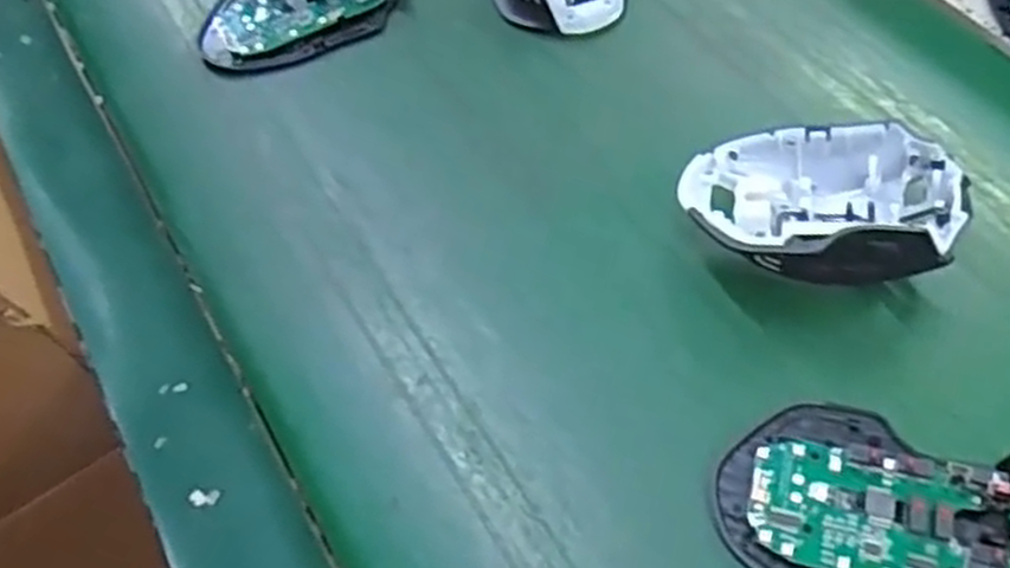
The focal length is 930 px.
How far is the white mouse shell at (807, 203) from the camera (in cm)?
40.7
